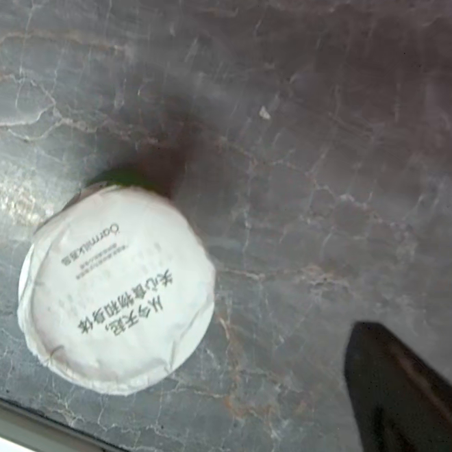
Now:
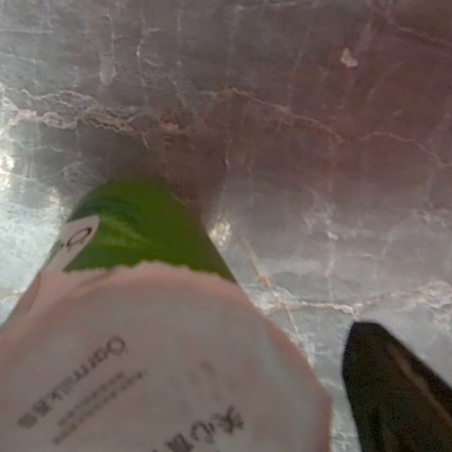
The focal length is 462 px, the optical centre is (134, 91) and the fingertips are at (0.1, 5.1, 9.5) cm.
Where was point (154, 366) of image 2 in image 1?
[131, 243]
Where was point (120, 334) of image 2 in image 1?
[117, 222]
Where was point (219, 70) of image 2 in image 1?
[186, 109]
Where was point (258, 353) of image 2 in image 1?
[183, 242]
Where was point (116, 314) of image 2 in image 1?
[116, 211]
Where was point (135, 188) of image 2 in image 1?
[128, 174]
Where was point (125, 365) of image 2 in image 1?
[117, 240]
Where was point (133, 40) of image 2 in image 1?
[136, 85]
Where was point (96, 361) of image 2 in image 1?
[103, 235]
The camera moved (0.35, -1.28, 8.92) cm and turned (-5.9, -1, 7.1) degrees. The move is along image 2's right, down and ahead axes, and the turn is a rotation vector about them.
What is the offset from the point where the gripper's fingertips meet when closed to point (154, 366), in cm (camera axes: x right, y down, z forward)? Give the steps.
Same point in image 1: (131, 243)
Lens distortion: small
With the camera's turn undone = (131, 243) rotated by (5.9, 1, -7.1) degrees = (154, 191)
Disparity in y = 191 - 366 = -175 px
Pixels from centre = 191 - 91 = 100 px
Depth = (focal length × move down - pixels from centre × move ahead) / disparity = (462 × (-1.28) - 100 × 8.92) / (-175) = (-591.36 - 892) / (-175) = -1483.36 / (-175) = 8.5 cm
Right of the camera ≈ 0.4 cm
Down from the camera ≈ 4.7 cm
Offset = (right, down, depth) - fingertips = (0.4, 4.7, 8.5) - (0.1, 5.1, 9.5) = (0.3, -0.4, -1.0) cm
If I closed now, would that point be between the fingertips? yes
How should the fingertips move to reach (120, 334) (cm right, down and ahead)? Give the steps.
Same point in image 1: (117, 222)
Lens distortion: small
With the camera's turn undone = (117, 222) rotated by (5.9, 1, -7.1) degrees = (138, 173)
Disparity in y = 173 - 334 = -161 px
Pixels from centre = 173 - 91 = 82 px
Depth = (focal length × move down - pixels from centre × move ahead) / disparity = (462 × (-1.28) - 82 × 8.92) / (-161) = (-591.36 - 731.44) / (-161) = -1322.8 / (-161) = 8.2 cm
Right of the camera ≈ -0.3 cm
Down from the camera ≈ 4.0 cm
Offset = (right, down, depth) - fingertips = (-0.3, 4.0, 8.2) - (0.1, 5.1, 9.5) = (-0.4, -1.1, -1.3) cm
If I closed now, would that point be between the fingertips? maybe
